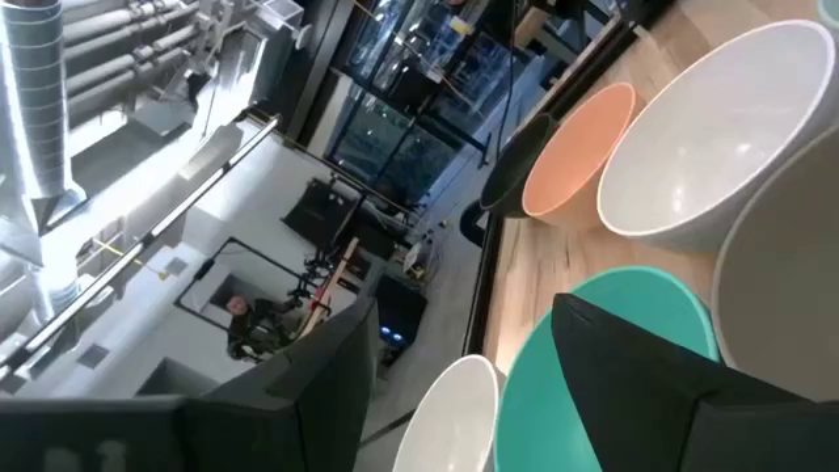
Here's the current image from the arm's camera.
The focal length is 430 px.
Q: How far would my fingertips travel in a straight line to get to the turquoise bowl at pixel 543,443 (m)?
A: About 0.205 m straight-line.
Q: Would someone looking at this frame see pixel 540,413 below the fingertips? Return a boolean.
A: True.
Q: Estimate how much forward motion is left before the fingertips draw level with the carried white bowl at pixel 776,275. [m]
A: 0.066 m from the fingertips.
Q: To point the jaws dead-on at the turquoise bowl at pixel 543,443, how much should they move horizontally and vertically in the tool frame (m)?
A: Move 0.066 m right and 0.158 m down.
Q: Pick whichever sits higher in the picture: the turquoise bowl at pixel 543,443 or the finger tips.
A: In the picture, the finger tips appear higher than the turquoise bowl at pixel 543,443.
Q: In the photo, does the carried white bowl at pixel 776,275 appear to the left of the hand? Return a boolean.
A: false
